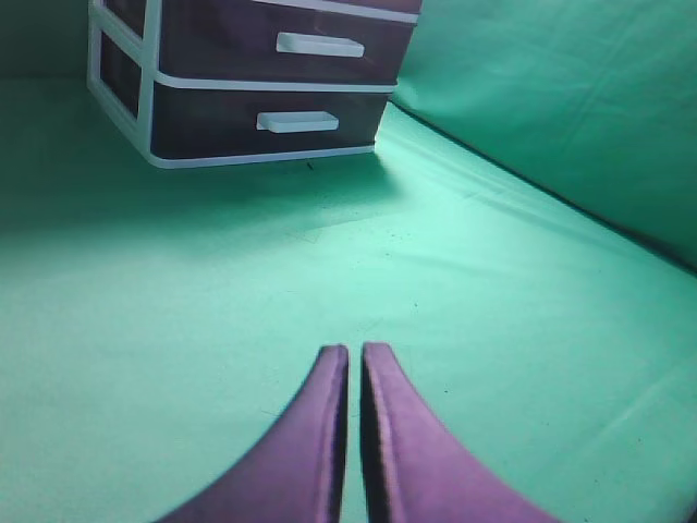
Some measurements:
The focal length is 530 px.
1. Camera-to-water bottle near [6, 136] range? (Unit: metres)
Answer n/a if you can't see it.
n/a
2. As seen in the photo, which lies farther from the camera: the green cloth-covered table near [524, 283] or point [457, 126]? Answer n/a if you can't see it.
point [457, 126]
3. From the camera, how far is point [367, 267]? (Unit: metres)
around 0.543 metres
